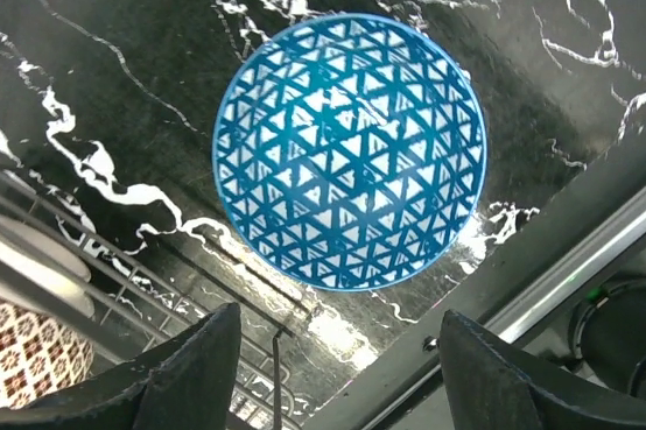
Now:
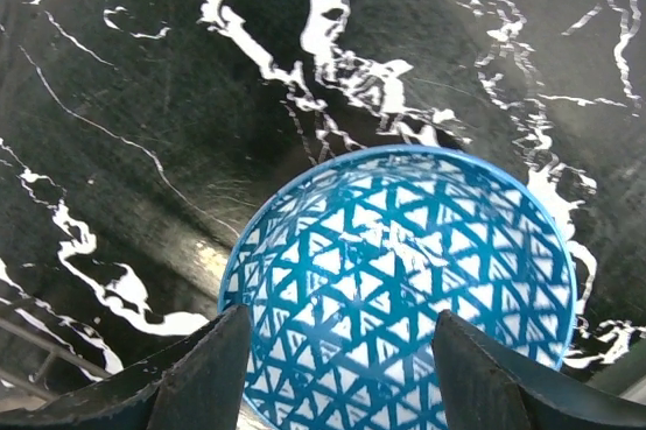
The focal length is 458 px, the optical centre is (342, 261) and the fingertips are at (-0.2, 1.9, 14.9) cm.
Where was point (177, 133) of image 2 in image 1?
[135, 32]
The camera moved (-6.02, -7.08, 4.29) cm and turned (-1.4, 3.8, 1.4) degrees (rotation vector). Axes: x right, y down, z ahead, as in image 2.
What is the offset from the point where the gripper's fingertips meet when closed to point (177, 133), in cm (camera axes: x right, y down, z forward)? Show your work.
Match in image 1: (135, 32)
Lens distortion: small
With the camera's turn undone = (135, 32) rotated by (1.4, -3.8, -1.4) degrees = (88, 16)
Disparity in y = 16 - 133 = -117 px
Pixels from centre = 16 - 261 = -245 px
Depth = (focal length * move down - pixels from centre * move ahead) / disparity = (458 * (-7.08) - (-245) * 4.29) / (-117) = (-3242.64 - (-1051.05)) / (-117) = -2191.59 / (-117) = 18.7 cm
Right of the camera = (x - centre x) * depth / focal length = (177 - 342) * 18.7 / 458 = -6.7 cm
Down from the camera = (y - centre y) * depth / focal length = (133 - 261) * 18.7 / 458 = -5.2 cm
From the fingertips = (right, down, depth) - fingertips = (-6.7, -5.2, 18.7) - (-0.2, 1.9, 14.9) = (-6.5, -7.1, 3.8) cm
Is that point where the fingertips would close? no
